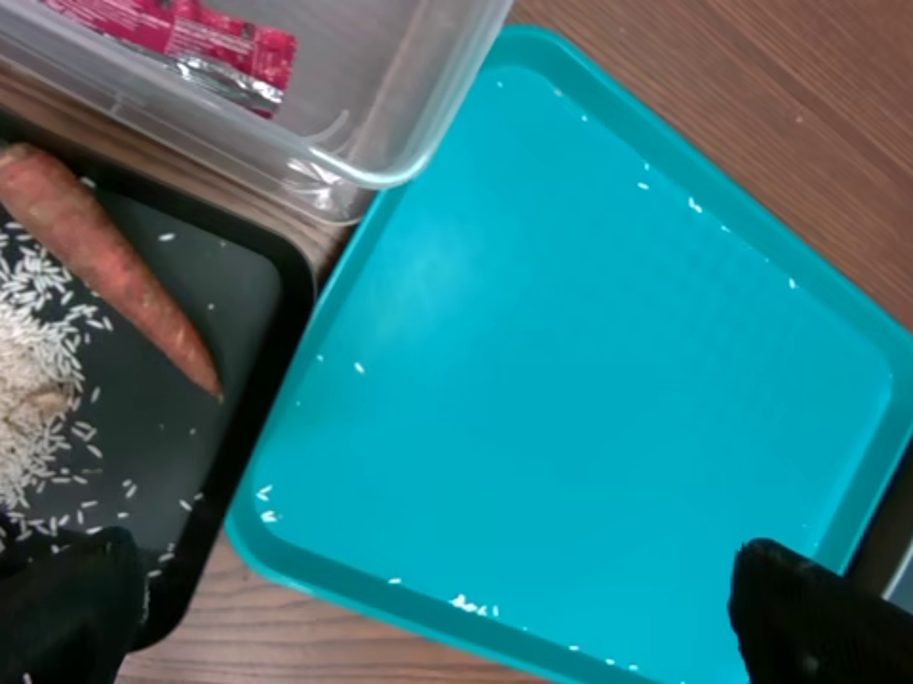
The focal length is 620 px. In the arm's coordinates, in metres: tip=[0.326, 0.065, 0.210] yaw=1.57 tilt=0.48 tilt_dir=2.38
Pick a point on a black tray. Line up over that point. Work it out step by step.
Black tray: pixel (233, 266)
Where the gripper would land: (288, 365)
Gap right in the image ≈ -0.024 m
Gap up in the image ≈ 0.046 m
Image right, in the arm's axes = (cos(yaw), sin(yaw)) = (cos(1.57), sin(1.57)) = (0.001, 1.000)
Image up, in the arm's axes = (-sin(yaw), cos(yaw)) = (-1.000, 0.001)
Move = gap right × image right + gap up × image up = -0.024 × (0.001, 1.000) + 0.046 × (-1.000, 0.001) = (-0.046, -0.024) m
New position = tip + move = (0.326, 0.065) + (-0.046, -0.024) = (0.280, 0.041) m
Distance to move = √((-0.046)² + (-0.024)²) = 0.052 m
Lined up before the move (within 0.02 m)? 0.052 ≥ 0.02, so no
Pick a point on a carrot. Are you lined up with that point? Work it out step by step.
Carrot: pixel (50, 202)
Where the gripper would land: (288, 365)
Gap right in the image ≈ -0.090 m
Gap up in the image ≈ 0.069 m
Image right, in the arm's axes = (cos(yaw), sin(yaw)) = (cos(1.57), sin(1.57)) = (0.001, 1.000)
Image up, in the arm's axes = (-sin(yaw), cos(yaw)) = (-1.000, 0.001)
Move = gap right × image right + gap up × image up = -0.090 × (0.001, 1.000) + 0.069 × (-1.000, 0.001) = (-0.069, -0.090) m
New position = tip + move = (0.326, 0.065) + (-0.069, -0.090) = (0.257, -0.025) m
Distance to move = √((-0.069)² + (-0.090)²) = 0.113 m
Lined up (within 0.02 m)? 0.113 ≥ 0.02, so no
